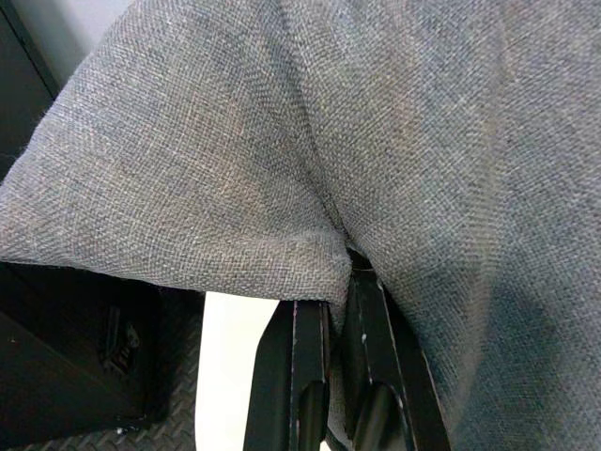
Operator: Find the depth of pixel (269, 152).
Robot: Depth: 8.1 cm.
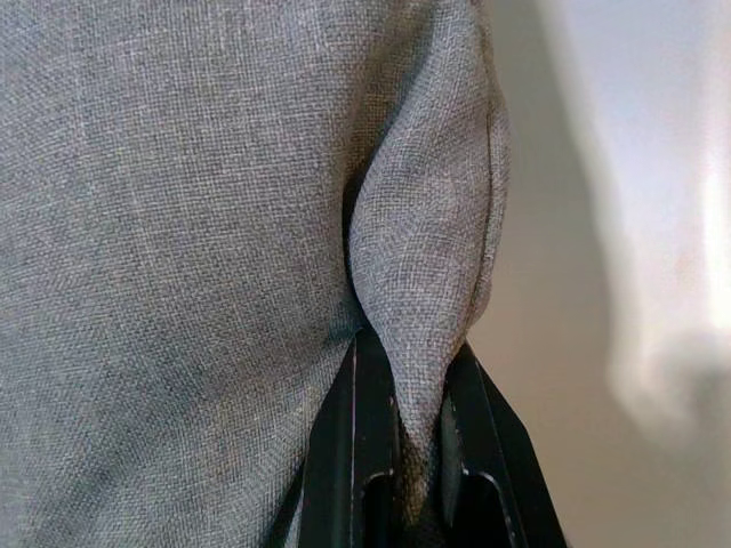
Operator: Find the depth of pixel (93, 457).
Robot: Depth: 8.6 cm.
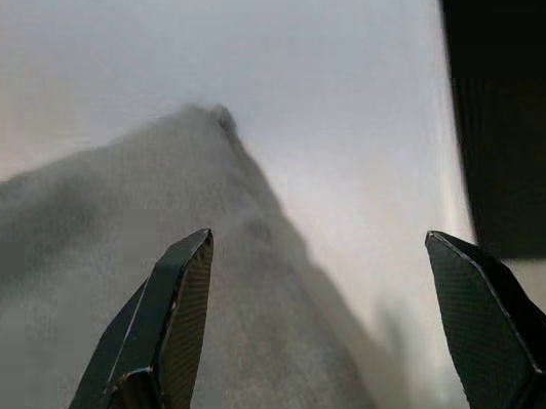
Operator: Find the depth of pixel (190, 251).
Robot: Depth: 9.3 cm.
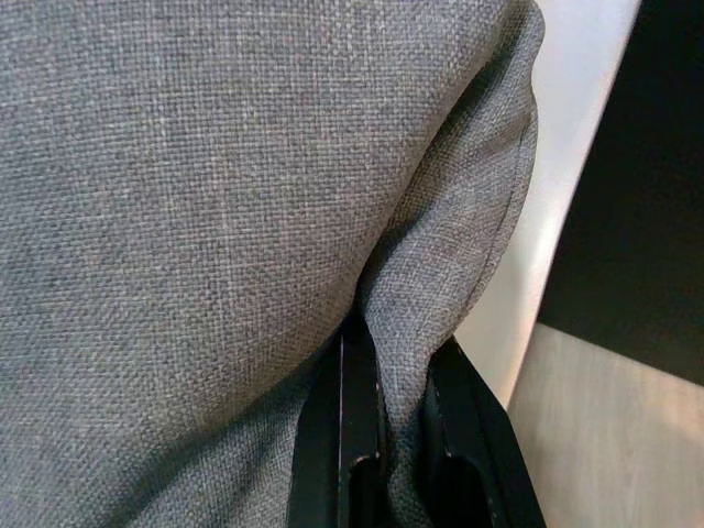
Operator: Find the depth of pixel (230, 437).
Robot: Depth: 8.0 cm.
